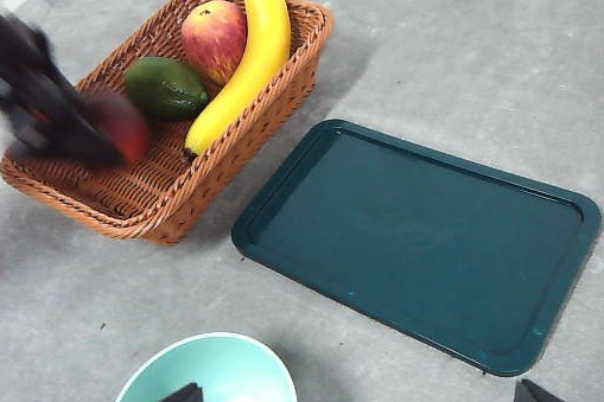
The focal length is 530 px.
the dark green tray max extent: 26.9 cm
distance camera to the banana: 48.4 cm
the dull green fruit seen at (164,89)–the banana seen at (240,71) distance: 7.4 cm
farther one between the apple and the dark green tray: the apple
